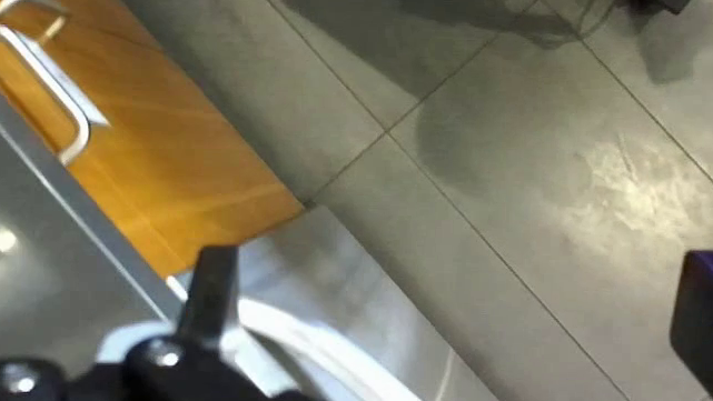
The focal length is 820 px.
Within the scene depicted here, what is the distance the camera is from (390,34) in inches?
48.05

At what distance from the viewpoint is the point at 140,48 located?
39.70 inches

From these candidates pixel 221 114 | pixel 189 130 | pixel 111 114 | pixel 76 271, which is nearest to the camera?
pixel 76 271

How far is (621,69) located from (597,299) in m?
0.33

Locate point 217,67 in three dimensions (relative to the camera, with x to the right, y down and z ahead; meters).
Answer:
(-0.215, -0.206, 1.244)

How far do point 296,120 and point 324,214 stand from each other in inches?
11.07

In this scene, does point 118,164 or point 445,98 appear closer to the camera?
point 118,164

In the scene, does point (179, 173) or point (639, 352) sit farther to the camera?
point (639, 352)

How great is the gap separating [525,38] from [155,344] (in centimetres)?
115.3

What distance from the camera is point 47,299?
0.45m

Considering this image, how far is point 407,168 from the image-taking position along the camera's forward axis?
1.22 m

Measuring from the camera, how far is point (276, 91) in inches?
48.69

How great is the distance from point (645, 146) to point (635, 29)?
0.17 meters

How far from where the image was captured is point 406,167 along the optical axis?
1.22m

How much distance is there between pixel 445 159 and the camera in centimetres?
121.9

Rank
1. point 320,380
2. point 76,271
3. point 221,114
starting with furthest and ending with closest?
point 221,114 → point 320,380 → point 76,271

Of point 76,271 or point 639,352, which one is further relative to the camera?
point 639,352

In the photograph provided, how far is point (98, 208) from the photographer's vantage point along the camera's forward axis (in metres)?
0.47

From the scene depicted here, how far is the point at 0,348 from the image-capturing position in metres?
0.45

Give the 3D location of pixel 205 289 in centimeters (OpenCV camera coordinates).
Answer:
(-2.5, 1.5, 13.5)

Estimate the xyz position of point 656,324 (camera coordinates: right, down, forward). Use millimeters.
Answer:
(429, 179, 1199)

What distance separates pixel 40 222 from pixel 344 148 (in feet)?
2.64

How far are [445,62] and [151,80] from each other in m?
0.48
